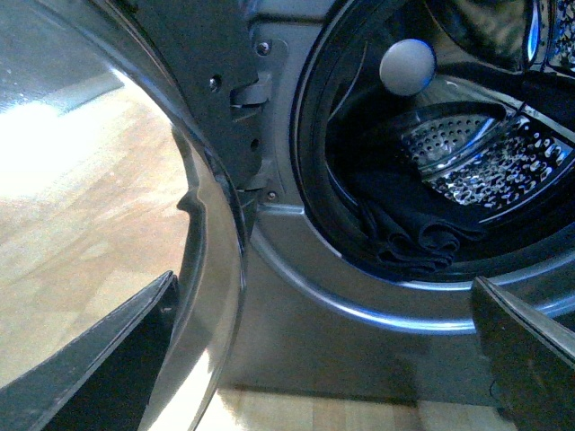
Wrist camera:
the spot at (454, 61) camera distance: 28 in
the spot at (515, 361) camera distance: 3 in
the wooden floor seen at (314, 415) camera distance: 23 in
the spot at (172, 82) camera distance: 8 in
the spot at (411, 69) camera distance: 28 in
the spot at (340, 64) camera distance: 12 in
